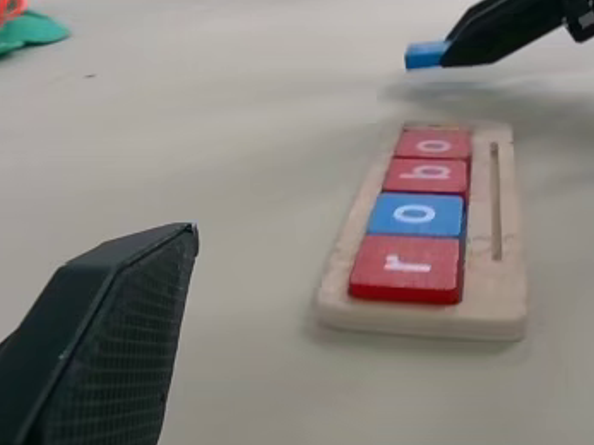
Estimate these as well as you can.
What depth does the camera see the surface at [427, 201] at?
=> Roughly 229 mm.
Which is further into the scene, the surface at [468, 370] or the surface at [101, 409]?
=> The surface at [468, 370] is further.
Say which is more distant from the camera: the surface at [386, 183] or the surface at [326, 271].
=> I think the surface at [386, 183].
Estimate how far the surface at [386, 183] lies from the surface at [101, 409] in the physical scene.
=> Estimated: 189 mm.
Measured from the camera, is the surface at [507, 112] farther than the surface at [117, 389]? Reply YES or NO.
=> YES.
What's the length of the vector from the surface at [326, 271] to the surface at [427, 201]?
=> Looks like 49 mm.
What distance is there between the surface at [117, 389] and the surface at [507, 112]?
=> Around 291 mm.
